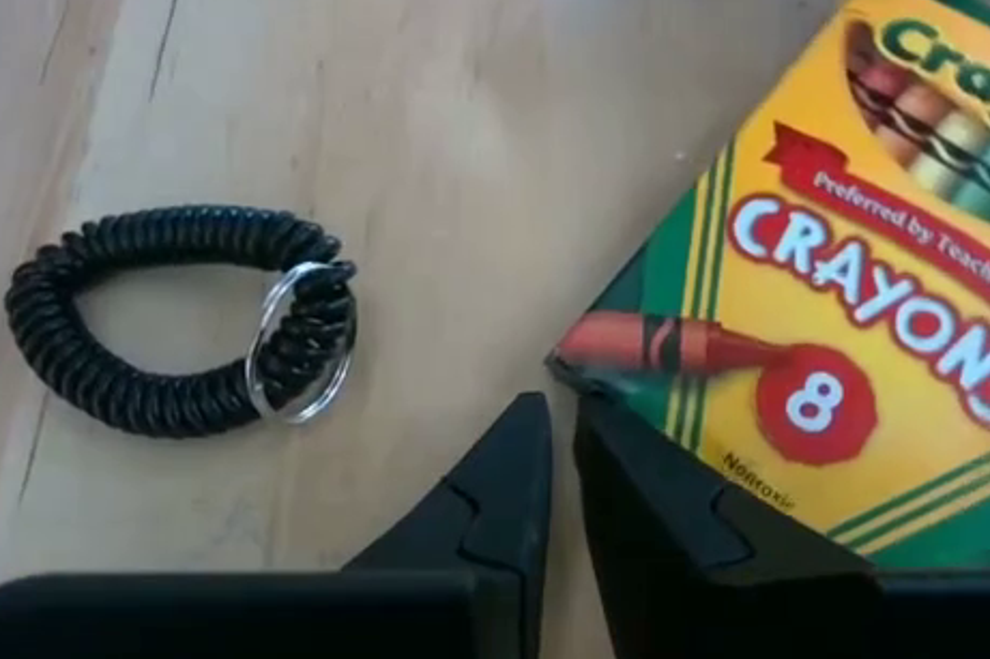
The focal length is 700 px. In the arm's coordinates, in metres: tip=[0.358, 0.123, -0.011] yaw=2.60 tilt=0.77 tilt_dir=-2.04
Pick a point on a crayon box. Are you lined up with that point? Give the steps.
Crayon box: at (877, 325)
Where the gripper would land if lowered straight down: (579, 433)
Gap right in the image ≈ 0.044 m
Gap up in the image ≈ 0.012 m
Image right, in the arm's axes = (cos(yaw), sin(yaw)) = (cos(2.60), sin(2.60)) = (-0.857, 0.516)
Image up, in the arm's axes = (-sin(yaw), cos(yaw)) = (-0.516, -0.857)
Move = gap right × image right + gap up × image up = 0.044 × (-0.857, 0.516) + 0.012 × (-0.516, -0.857) = (-0.044, 0.012) m
Target = tip + move = (0.358, 0.123) + (-0.044, 0.012) = (0.314, 0.135) m
Length of the move = √((-0.044)² + 0.012²) = 0.046 m
Lined up (within 0.02 m)? 0.046 ≥ 0.02, so no
